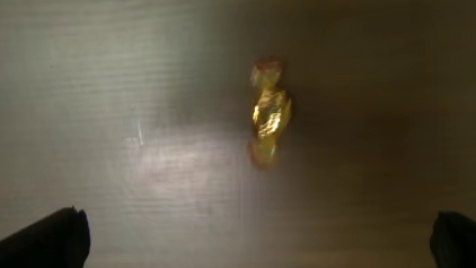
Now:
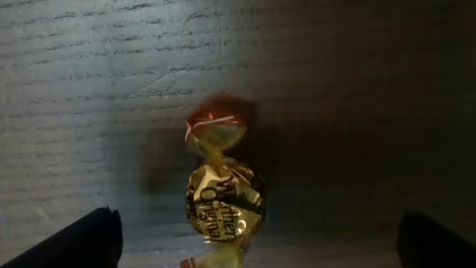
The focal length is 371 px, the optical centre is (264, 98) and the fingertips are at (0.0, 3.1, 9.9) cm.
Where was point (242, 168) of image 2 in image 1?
[280, 92]
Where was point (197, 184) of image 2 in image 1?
[258, 99]
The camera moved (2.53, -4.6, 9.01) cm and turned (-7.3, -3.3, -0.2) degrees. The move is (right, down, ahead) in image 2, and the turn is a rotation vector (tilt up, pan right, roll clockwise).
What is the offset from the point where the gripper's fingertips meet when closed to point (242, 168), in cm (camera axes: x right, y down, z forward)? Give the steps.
In image 1: (280, 92)
Lens distortion: small
Corrected for the turn = (280, 92) rotated by (7.3, 3.3, 0.2) degrees = (302, 44)
Shift in y = 44 − 168 = -124 px
Pixels from centre = 44 − 98 = -54 px
Depth = (focal length × move down − pixels from centre × move ahead) ÷ shift = (371 × (-4.6) − (-54) × 9.01) ÷ (-124) = (-1706.6 − (-486.54)) ÷ (-124) = -1220.06 ÷ (-124) = 9.8 cm
Right of the camera = (x − centre x) × depth ÷ focal length = (242 − 264) × 9.8 ÷ 371 = -0.6 cm
Down from the camera = (y − centre y) × depth ÷ focal length = (168 − 98) × 9.8 ÷ 371 = 1.8 cm
From the fingertips = (right, down, depth) − fingertips = (-0.6, 1.8, 9.8) − (0.0, 3.1, 9.9) = (-0.6, -1.3, -0.1) cm
Between the fingers? maybe
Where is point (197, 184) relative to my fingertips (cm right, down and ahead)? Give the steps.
In image 1: (258, 99)
Lens distortion: small
Corrected for the turn = (258, 99) rotated by (7.3, 3.3, 0.2) degrees = (280, 51)
Shift in y = 51 − 184 = -133 px
Pixels from centre = 51 − 98 = -47 px
Depth = (focal length × move down − pixels from centre × move ahead) ÷ shift = (371 × (-4.6) − (-47) × 9.01) ÷ (-133) = (-1706.6 − (-423.47)) ÷ (-133) = -1283.13 ÷ (-133) = 9.6 cm
Right of the camera = (x − centre x) × depth ÷ focal length = (197 − 264) × 9.6 ÷ 371 = -1.7 cm
Down from the camera = (y − centre y) × depth ÷ focal length = (184 − 98) × 9.6 ÷ 371 = 2.2 cm
From the fingertips = (right, down, depth) − fingertips = (-1.7, 2.2, 9.6) − (0.0, 3.1, 9.9) = (-1.7, -0.9, -0.3) cm
Between the fingers? yes
